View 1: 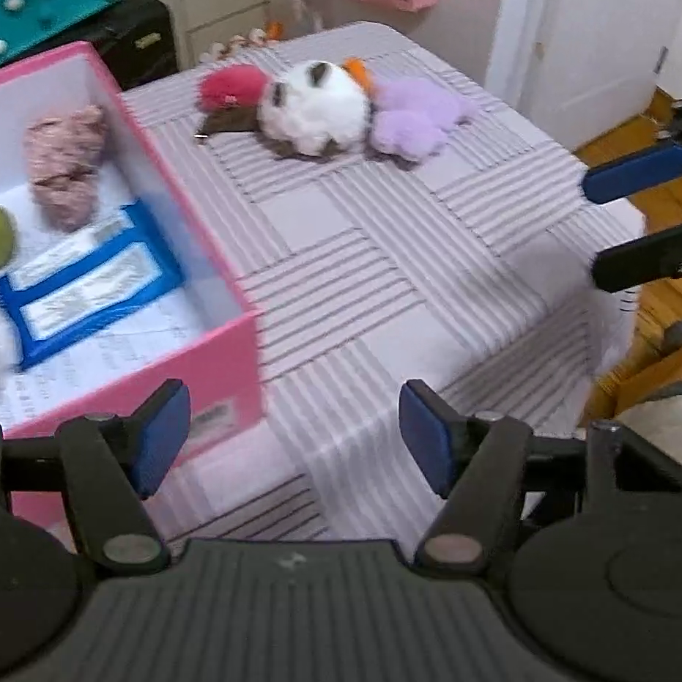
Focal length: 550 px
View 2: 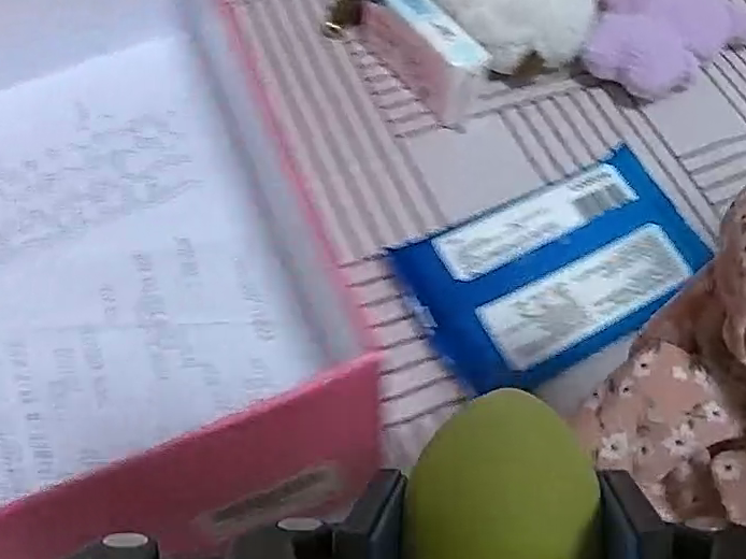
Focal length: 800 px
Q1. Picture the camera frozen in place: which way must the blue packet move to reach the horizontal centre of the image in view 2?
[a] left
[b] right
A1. [a] left

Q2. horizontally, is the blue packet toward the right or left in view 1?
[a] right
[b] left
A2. [b] left

